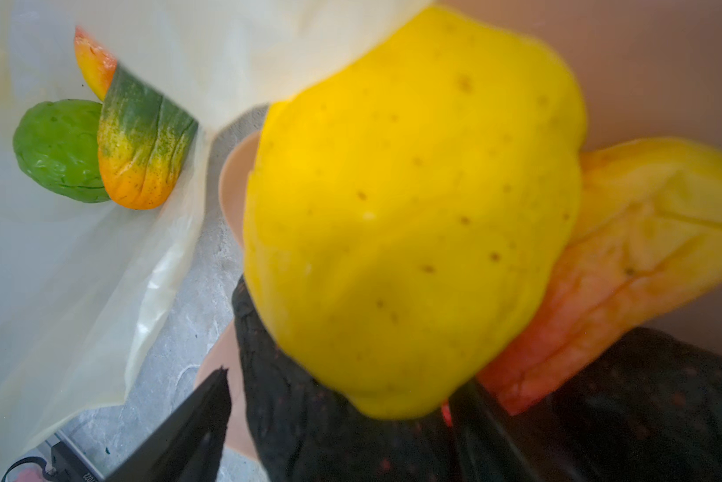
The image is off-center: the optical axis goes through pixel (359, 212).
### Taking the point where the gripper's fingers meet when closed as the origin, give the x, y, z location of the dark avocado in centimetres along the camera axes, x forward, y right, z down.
(-1.8, -0.8, -0.4)

